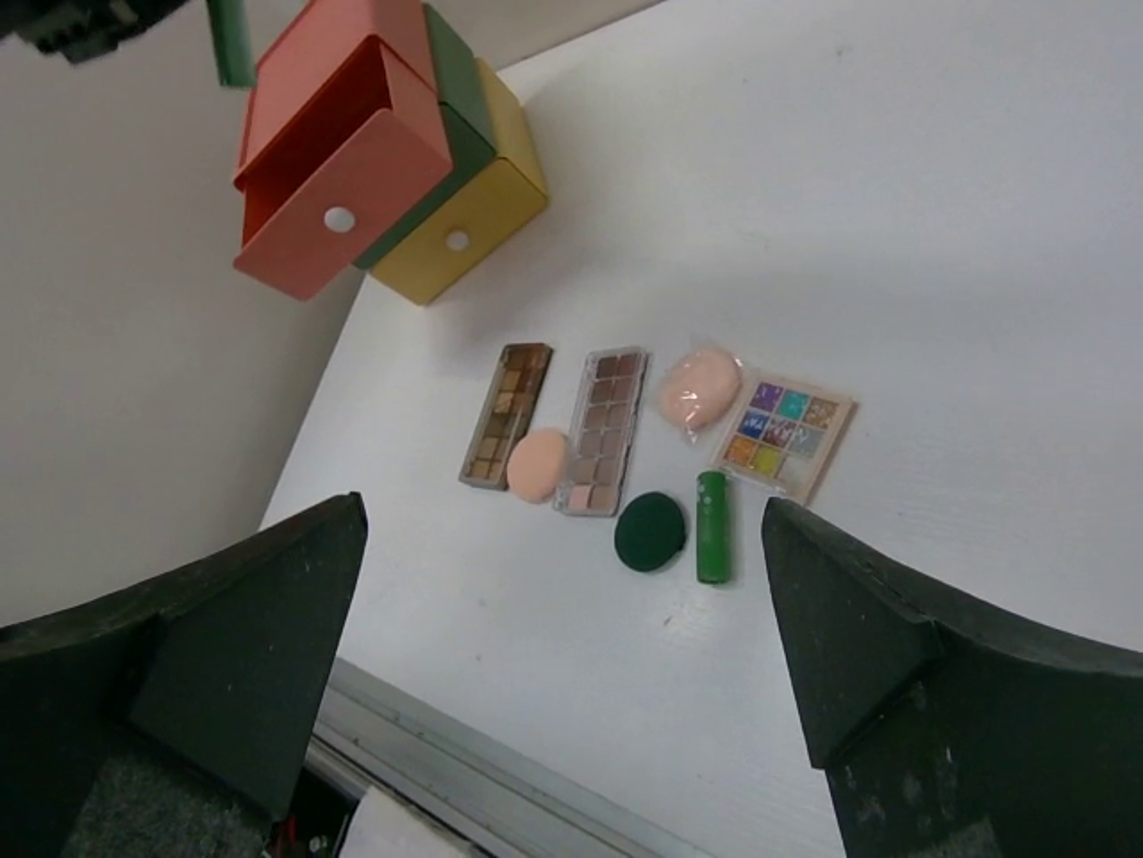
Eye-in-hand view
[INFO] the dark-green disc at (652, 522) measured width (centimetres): 5.2
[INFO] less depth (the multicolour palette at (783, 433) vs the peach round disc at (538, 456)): multicolour palette
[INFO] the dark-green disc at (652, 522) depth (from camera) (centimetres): 45.4
